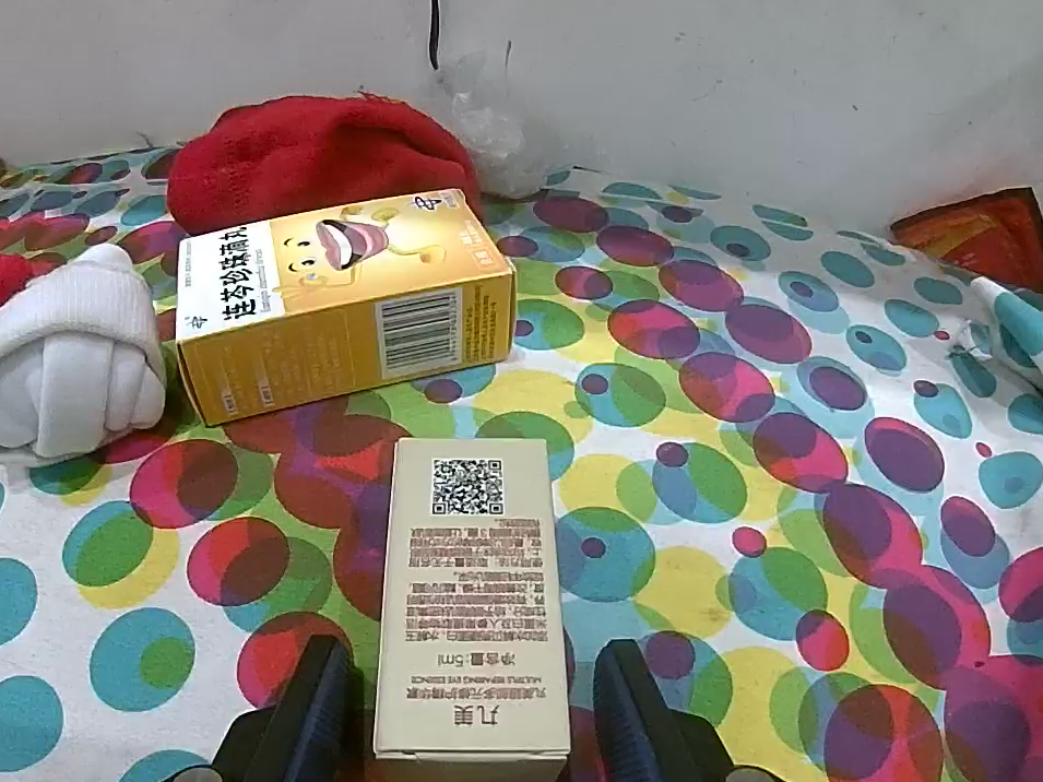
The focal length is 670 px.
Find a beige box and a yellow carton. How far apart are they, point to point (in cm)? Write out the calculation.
Beige box: pixel (470, 674), depth ≈ 9.6 cm
Yellow carton: pixel (342, 299), depth ≈ 15.2 cm
Gap in the image plane ≈ 7.7 cm
Depth gap = 15.2 − 9.6 = 5.6 cm
Distance = √(gap in the image plane² + depth gap²) = √(7.7² + 5.6²) = 9.5 cm
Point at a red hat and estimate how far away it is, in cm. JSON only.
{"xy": [299, 152], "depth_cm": 17.9}
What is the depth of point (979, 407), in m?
0.176
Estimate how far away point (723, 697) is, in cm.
12.2
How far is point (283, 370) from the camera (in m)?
0.160
